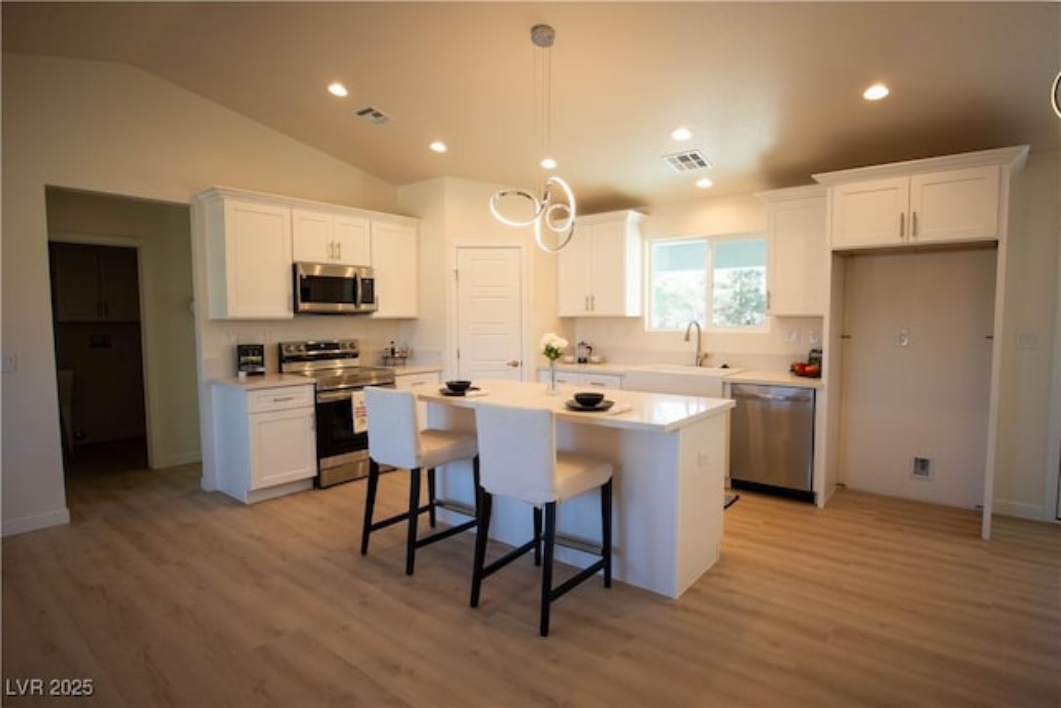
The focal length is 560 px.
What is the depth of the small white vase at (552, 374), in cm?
351.2
